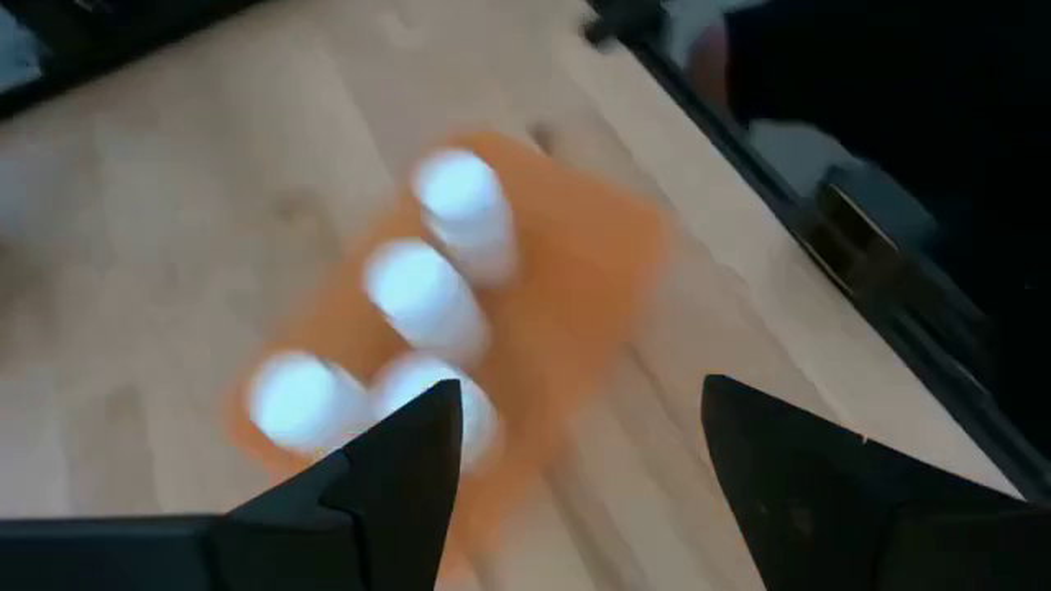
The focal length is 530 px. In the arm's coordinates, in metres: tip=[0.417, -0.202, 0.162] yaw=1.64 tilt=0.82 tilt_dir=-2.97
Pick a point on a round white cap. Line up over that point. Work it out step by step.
Round white cap: pixel (304, 391)
Where the gripper would land: (589, 493)
Gap right in the picture ≈ -0.111 m
Gap up in the picture ≈ 0.032 m
Picture right, in the arm's axes = (cos(yaw), sin(yaw)) = (cos(1.64), sin(1.64)) = (-0.069, 0.998)
Picture up, in the arm's axes = (-sin(yaw), cos(yaw)) = (-0.998, -0.069)
Move = gap right · picture right + gap up · picture up = -0.111 · (-0.069, 0.998) + 0.032 · (-0.998, -0.069) = (-0.024, -0.113) m
New position = tip + move = (0.417, -0.202) + (-0.024, -0.113) = (0.393, -0.315) m
Length of the move = √((-0.024)² + (-0.113)²) = 0.116 m
Lined up already (within 0.02 m)? 0.116 ≥ 0.02, so no
